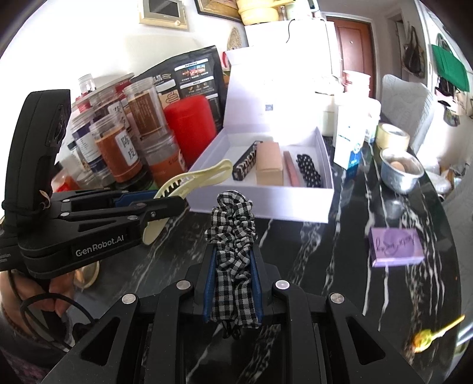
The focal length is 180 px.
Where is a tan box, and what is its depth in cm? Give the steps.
Location: (268, 152)
Opposite edges: (256, 164), (282, 163)
Size in the image = √((282 − 256)² + (164 − 163)²) = 26 px
Actual size ≈ 4.4 cm
Distance from the camera = focal length × actual size ÷ size in the image = 180 × 4.4 ÷ 26 = 30.5 cm
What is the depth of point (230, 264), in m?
0.106
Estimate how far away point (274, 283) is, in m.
0.080
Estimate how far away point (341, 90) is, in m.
0.323
